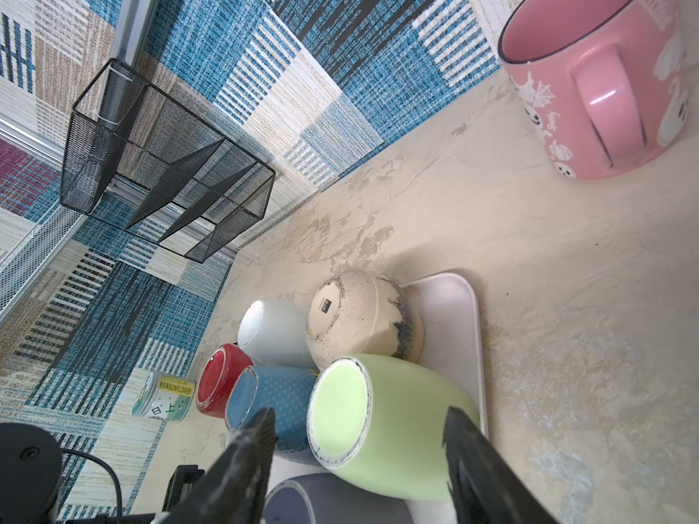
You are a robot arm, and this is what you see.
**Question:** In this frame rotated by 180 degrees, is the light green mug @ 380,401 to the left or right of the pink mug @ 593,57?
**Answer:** right

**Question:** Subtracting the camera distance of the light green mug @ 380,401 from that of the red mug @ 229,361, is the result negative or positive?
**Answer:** positive

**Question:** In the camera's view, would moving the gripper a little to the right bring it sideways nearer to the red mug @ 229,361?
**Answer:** no

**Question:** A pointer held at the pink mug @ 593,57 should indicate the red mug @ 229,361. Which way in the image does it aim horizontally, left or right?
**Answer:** left

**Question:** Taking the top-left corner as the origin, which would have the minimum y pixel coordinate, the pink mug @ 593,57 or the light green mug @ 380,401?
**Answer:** the pink mug

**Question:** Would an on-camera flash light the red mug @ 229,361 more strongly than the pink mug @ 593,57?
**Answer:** no

